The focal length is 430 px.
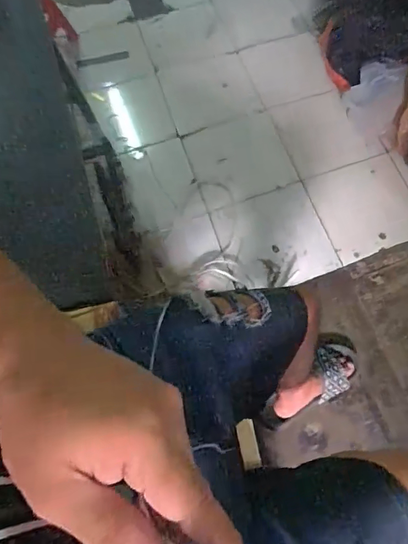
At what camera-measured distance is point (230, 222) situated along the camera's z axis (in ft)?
4.123

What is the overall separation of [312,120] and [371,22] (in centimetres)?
34.6

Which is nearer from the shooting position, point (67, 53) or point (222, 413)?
point (222, 413)

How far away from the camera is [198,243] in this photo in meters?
1.250

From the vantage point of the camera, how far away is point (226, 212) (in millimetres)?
1271

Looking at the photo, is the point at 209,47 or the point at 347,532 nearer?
the point at 347,532

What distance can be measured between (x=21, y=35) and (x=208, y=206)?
0.651 m

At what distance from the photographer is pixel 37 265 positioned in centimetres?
117.6

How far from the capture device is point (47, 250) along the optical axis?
117.2 cm

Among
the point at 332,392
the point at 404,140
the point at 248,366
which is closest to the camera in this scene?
the point at 248,366

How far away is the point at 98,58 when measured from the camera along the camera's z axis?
1.533 meters

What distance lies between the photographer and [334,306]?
1101 millimetres

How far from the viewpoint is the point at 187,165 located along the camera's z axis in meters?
1.343

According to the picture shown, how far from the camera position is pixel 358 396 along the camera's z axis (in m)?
1.040

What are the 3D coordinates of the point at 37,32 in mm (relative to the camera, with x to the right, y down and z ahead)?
(-420, -637, 1157)

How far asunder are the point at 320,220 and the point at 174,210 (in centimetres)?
43.4

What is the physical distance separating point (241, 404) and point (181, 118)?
119.9 centimetres

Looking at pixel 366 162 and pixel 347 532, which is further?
pixel 366 162

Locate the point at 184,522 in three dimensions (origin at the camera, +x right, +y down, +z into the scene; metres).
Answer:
(-0.004, 0.108, 0.215)

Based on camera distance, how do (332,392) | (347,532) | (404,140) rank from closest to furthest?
(347,532)
(332,392)
(404,140)

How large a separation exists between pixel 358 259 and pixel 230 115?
2.290 feet

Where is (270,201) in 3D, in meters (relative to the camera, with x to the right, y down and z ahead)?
(0.208, -0.219, 1.259)

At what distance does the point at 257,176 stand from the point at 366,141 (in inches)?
13.84
